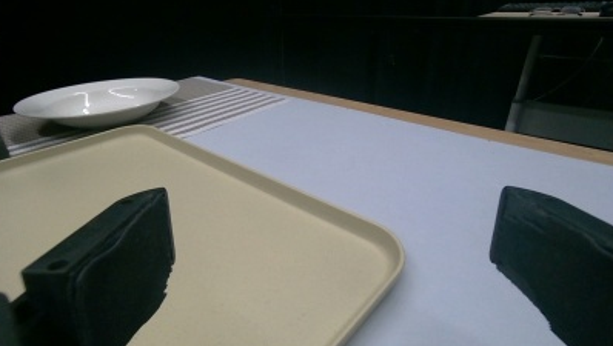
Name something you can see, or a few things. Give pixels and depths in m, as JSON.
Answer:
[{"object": "tray", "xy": [208, 246], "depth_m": 0.232}]

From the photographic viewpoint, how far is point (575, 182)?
0.31 metres

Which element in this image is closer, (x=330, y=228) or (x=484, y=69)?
(x=330, y=228)

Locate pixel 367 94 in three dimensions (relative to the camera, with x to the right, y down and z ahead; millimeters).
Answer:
(270, -349, 1496)

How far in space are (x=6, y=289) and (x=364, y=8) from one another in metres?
1.55

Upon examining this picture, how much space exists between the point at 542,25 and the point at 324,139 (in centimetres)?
88.0

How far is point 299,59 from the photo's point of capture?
1406 mm

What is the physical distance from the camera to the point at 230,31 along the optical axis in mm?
1042

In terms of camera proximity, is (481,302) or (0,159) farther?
(0,159)

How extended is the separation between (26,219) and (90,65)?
58.0 cm

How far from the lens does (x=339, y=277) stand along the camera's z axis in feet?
0.68

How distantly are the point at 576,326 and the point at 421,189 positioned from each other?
0.780 feet

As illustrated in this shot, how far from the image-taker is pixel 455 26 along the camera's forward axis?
3.340ft

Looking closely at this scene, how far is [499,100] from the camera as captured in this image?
147.9 centimetres

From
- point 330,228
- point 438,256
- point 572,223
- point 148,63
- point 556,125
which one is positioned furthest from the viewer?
point 556,125

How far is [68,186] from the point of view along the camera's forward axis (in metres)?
0.31

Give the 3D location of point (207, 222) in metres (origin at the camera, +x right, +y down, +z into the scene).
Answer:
(-0.077, 0.038, 0.257)

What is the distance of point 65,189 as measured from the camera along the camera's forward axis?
302 mm
